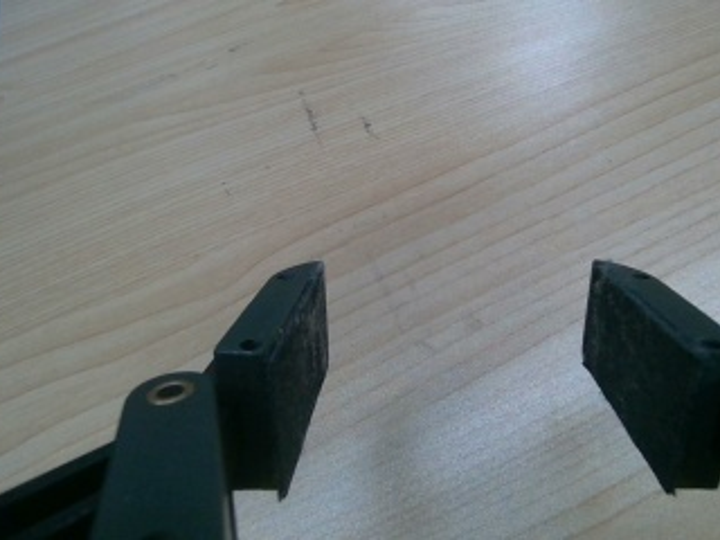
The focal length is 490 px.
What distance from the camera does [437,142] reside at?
19.3 centimetres

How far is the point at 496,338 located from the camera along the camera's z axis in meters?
0.145

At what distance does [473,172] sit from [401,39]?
93 millimetres

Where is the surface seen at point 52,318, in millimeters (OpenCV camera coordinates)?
(-111, 18, 188)

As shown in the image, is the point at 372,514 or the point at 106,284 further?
the point at 106,284

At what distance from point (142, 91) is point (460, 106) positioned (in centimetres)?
15.9

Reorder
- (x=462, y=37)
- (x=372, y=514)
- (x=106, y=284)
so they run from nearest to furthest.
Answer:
(x=372, y=514) → (x=106, y=284) → (x=462, y=37)

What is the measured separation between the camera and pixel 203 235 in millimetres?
193

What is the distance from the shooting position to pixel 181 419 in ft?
0.208

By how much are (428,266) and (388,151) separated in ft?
0.189

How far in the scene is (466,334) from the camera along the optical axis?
148 mm

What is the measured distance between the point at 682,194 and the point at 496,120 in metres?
0.074

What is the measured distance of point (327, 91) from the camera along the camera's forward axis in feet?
0.733

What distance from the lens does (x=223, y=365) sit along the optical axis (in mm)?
71

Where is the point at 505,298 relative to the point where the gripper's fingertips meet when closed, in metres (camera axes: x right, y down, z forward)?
(0.025, 0.001, 0.039)

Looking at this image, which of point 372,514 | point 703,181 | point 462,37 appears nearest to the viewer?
point 372,514

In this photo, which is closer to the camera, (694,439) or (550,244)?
(694,439)

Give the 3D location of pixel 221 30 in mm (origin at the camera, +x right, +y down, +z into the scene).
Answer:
(-73, -129, 269)

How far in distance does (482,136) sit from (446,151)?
0.052 feet

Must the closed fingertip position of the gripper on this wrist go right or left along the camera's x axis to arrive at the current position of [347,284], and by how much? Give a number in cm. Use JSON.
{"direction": "left", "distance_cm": 2.5}

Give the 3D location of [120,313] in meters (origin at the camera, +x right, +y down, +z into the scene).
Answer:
(-0.085, 0.016, 0.182)

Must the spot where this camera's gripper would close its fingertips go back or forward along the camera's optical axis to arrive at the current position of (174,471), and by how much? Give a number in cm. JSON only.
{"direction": "back", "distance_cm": 5.7}

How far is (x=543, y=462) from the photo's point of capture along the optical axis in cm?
12.4

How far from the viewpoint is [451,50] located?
22.1cm

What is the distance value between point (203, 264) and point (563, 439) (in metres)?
0.135

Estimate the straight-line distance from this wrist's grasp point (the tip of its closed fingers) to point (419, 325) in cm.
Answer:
4.3

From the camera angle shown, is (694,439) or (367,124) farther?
(367,124)
